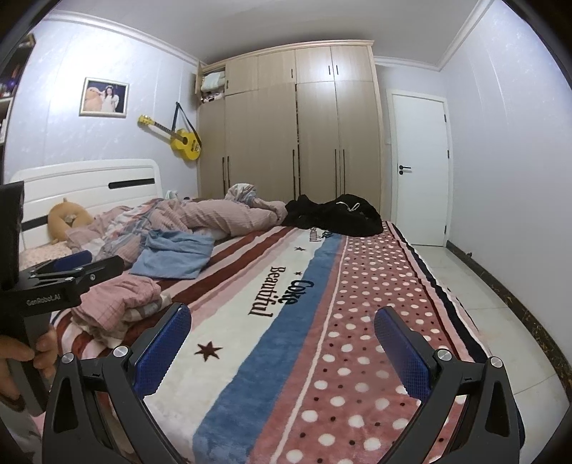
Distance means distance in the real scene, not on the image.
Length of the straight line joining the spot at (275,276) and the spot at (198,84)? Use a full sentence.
The segment joining the spot at (275,276) and the spot at (198,84) has a length of 8.8 ft.

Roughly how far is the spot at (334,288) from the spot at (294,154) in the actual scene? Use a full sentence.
Taking depth into account, the spot at (334,288) and the spot at (294,154) are 6.2 ft apart.

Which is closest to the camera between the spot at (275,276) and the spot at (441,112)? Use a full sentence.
Looking at the spot at (275,276) and the spot at (441,112), the camera sits closer to the spot at (275,276).

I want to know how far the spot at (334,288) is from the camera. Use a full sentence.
Along the camera's viewing axis, the spot at (334,288) is 1.8 ft out.

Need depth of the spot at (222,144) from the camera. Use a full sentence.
The range from the camera to the spot at (222,144) is 7.7 ft.

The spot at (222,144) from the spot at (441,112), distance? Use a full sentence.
The real-world distance between the spot at (222,144) and the spot at (441,112) is approximately 9.5 ft.

